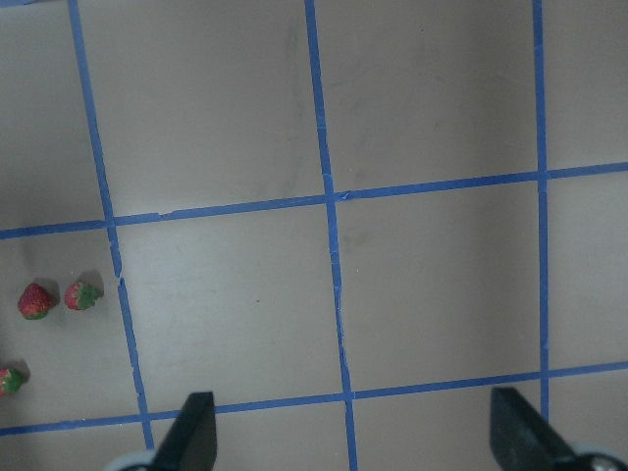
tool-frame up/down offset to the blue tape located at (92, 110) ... 15.7cm up.
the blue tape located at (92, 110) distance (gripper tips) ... 44.8cm.
